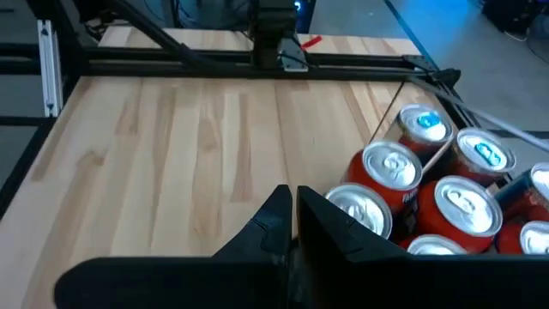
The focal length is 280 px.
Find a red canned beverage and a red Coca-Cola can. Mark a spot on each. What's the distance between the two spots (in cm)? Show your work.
Red canned beverage: pixel (383, 168), depth ≈ 24.4 cm
Red Coca-Cola can: pixel (523, 239), depth ≈ 21.3 cm
Difference in the image plane ≈ 11.0 cm
Depth difference = 24.4 - 21.3 = 3.1 cm
Total distance = √(difference in the image plane² + depth difference²) = √(11.0² + 3.1²) = 11.4 cm
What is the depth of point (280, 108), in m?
0.527
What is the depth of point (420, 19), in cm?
286.9
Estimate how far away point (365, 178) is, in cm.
24.1
